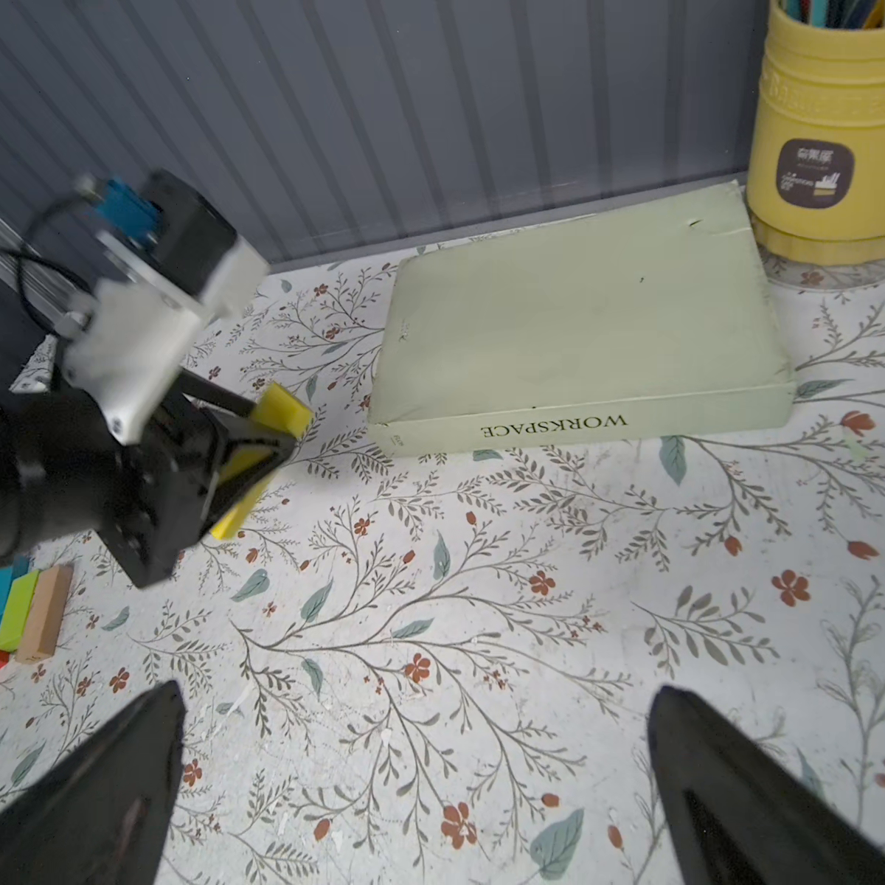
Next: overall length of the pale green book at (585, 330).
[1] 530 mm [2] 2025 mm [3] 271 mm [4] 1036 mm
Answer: 3
